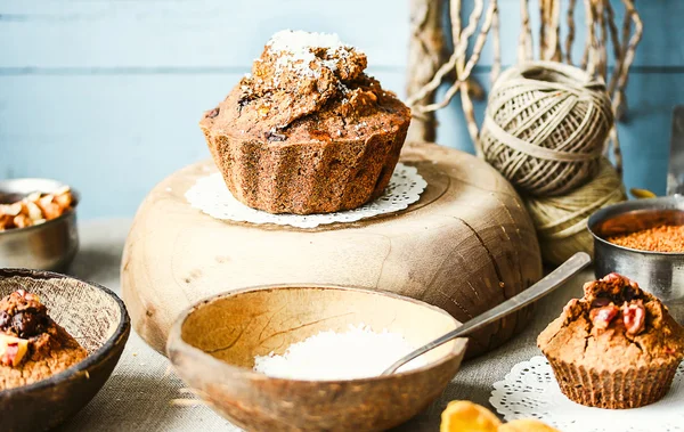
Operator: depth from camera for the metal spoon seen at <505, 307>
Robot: 0.522 meters
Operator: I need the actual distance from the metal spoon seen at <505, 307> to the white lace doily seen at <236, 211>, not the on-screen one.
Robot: 0.156 meters
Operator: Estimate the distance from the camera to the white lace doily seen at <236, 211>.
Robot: 0.612 meters
